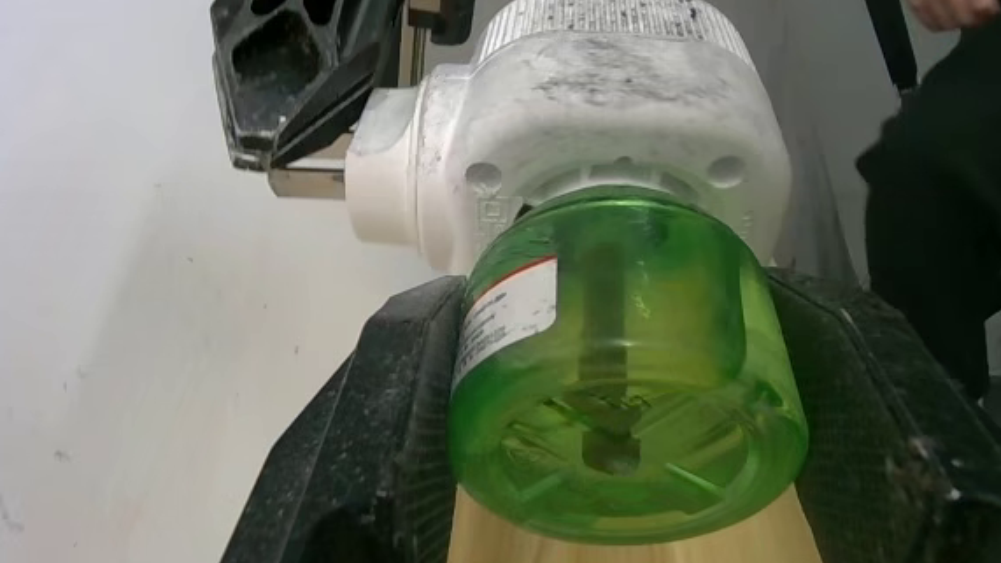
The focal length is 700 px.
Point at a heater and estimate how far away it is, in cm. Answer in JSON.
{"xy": [593, 99], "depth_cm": 9.2}
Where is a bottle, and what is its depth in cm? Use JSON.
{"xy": [610, 377], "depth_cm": 6.7}
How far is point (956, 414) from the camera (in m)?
0.061
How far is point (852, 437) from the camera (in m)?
0.068
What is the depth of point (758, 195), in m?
0.098
